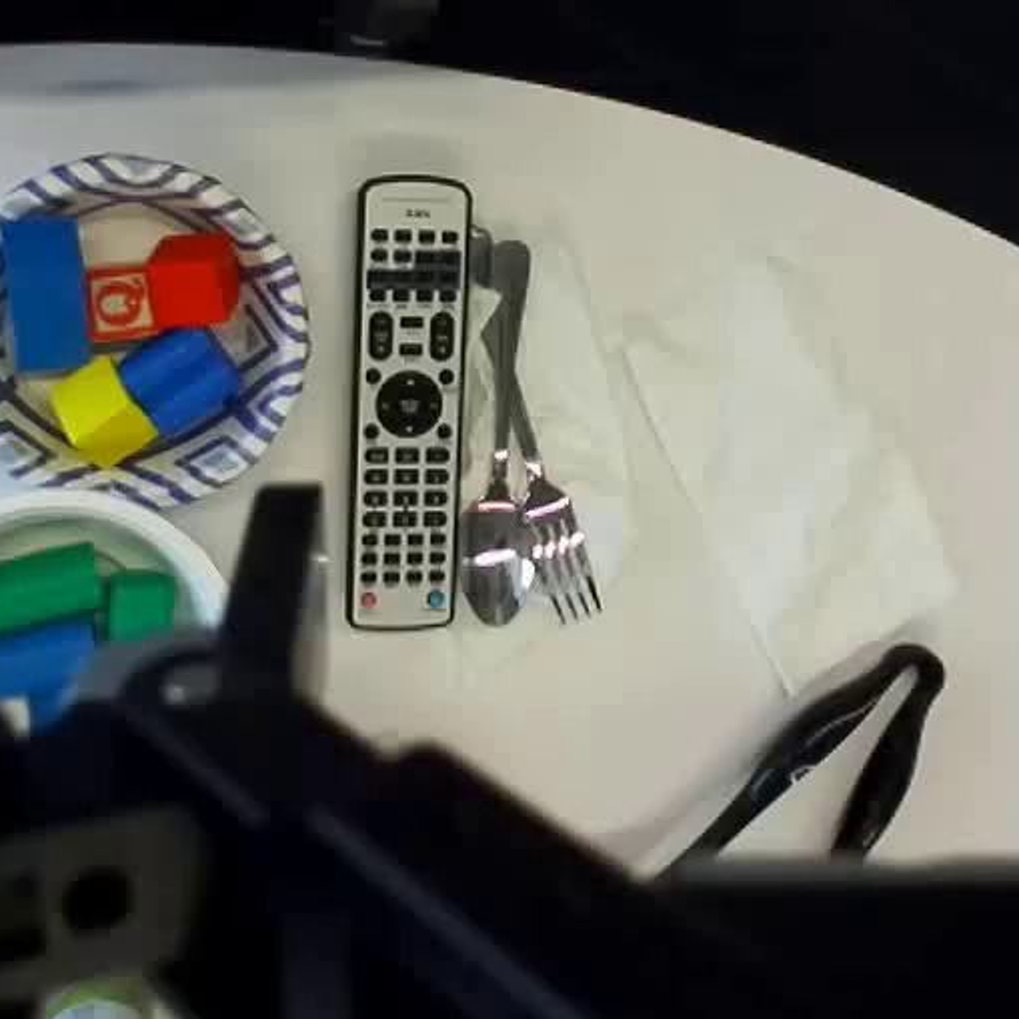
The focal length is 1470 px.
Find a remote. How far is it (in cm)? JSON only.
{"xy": [417, 211], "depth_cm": 64.2}
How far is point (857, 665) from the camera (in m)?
0.742
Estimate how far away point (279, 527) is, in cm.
14.3
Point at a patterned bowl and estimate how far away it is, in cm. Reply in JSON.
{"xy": [133, 201], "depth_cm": 61.8}
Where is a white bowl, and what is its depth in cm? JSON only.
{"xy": [35, 521], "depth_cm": 62.1}
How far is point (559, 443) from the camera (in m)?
0.687
